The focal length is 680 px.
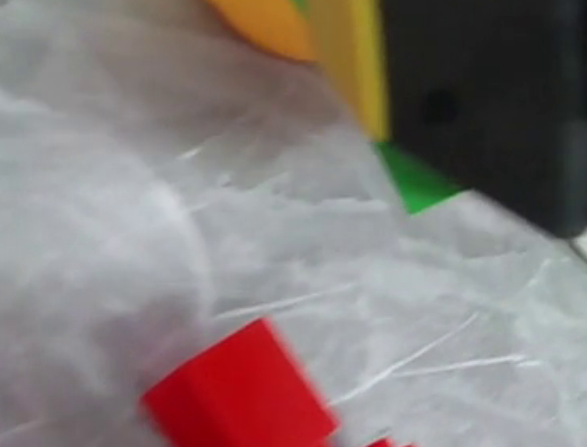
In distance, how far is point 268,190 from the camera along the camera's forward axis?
255 millimetres

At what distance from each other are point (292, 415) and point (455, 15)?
121 millimetres

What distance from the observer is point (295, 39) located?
0.281 meters

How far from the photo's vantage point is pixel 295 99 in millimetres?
291

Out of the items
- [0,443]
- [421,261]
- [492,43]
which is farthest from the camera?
[421,261]

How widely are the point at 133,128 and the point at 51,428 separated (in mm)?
113

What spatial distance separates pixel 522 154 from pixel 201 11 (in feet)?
0.760

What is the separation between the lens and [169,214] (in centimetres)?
22.5

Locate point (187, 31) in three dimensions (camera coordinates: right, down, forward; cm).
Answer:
(-4.5, -8.2, 27.7)

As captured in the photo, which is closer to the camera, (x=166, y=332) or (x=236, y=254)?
(x=166, y=332)

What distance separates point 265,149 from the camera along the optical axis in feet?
0.872

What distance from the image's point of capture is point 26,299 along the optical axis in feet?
0.597

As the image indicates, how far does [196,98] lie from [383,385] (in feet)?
0.430

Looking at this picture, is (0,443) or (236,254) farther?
(236,254)

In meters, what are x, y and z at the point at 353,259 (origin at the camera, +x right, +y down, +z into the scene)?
(0.023, 0.014, 0.261)

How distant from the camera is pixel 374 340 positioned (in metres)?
0.246

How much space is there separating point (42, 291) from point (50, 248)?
1.5 cm

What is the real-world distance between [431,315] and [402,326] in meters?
0.019

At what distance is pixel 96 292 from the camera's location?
196 mm

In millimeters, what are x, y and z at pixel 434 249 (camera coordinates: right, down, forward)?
(62, 12, 291)

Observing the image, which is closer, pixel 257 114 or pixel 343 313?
pixel 343 313

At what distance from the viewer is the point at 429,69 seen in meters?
0.094

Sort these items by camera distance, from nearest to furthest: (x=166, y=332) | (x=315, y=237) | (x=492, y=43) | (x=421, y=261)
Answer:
1. (x=492, y=43)
2. (x=166, y=332)
3. (x=315, y=237)
4. (x=421, y=261)
